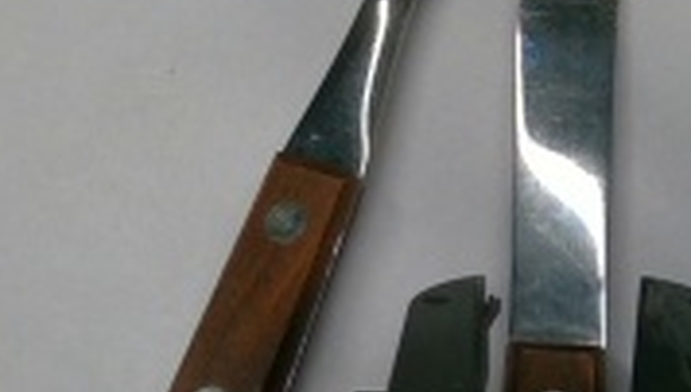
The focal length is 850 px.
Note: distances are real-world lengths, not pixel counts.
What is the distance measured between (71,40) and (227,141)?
1.28 inches

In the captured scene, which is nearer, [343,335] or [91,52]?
[343,335]

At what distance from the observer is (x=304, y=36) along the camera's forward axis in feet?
0.456

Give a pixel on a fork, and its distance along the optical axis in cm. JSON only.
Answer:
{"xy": [324, 149], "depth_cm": 12.6}

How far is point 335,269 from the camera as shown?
0.122m

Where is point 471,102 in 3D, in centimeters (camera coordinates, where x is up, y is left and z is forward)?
(1.4, -2.0, 13.0)

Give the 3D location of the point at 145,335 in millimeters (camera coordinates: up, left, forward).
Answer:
(-20, 28, 123)

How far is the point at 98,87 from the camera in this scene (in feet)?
0.461

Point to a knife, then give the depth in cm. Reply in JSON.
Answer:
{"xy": [557, 168], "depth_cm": 10.5}

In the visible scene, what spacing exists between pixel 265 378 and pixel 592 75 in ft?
0.208

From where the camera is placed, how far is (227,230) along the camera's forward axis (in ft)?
0.418

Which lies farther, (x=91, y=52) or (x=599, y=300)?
(x=91, y=52)

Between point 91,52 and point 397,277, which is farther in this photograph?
point 91,52

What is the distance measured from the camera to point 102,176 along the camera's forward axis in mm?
134

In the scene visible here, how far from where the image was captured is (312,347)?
0.119m

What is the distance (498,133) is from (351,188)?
0.081 ft

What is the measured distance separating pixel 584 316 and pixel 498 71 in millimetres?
52

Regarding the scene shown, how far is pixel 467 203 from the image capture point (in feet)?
0.401

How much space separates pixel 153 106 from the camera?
13.8cm
